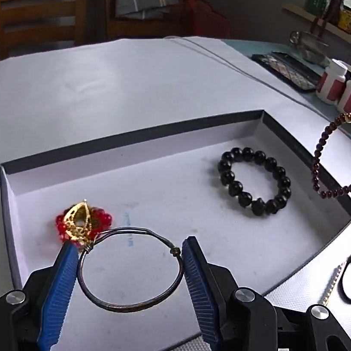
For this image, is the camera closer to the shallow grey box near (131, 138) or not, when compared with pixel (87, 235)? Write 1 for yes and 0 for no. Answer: 0
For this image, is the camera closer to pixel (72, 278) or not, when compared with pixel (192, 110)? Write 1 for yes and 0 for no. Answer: 1
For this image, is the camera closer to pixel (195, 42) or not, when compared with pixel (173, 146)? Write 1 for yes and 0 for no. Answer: 0
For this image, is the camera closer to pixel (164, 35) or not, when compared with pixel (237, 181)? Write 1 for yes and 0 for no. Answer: 0
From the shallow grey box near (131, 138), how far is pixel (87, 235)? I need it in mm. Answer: 96
